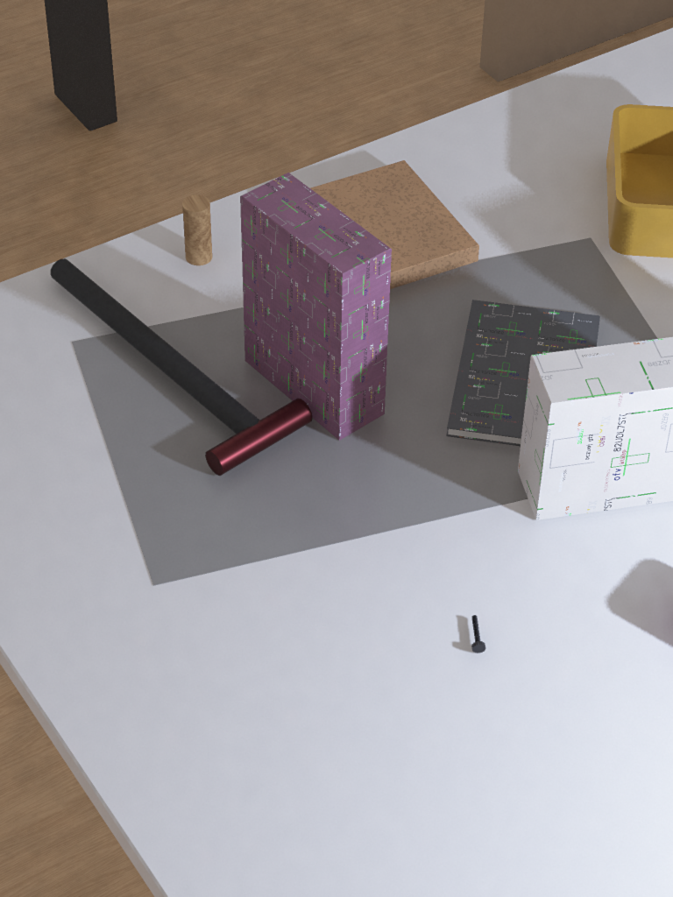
What distance separates the hammer seen at (188, 377) from the camera? In cm, please. Number only. -> 183
Need depth of the cylinder seen at (197, 229) from the camera. In cm, please. Number only. -> 196
Depth of the surface at (441, 205) from the viewer? In cm, please. Number only. -> 203
Tell me the distance between the book seen at (506, 364) and the hammer seen at (188, 377). In cm, please. Number only. -> 32
Report the depth value at the surface at (84, 567). In cm, please. Number only. -> 169
Estimate how far from the lens the book seen at (506, 364) is. In cm, please. Number only. -> 187
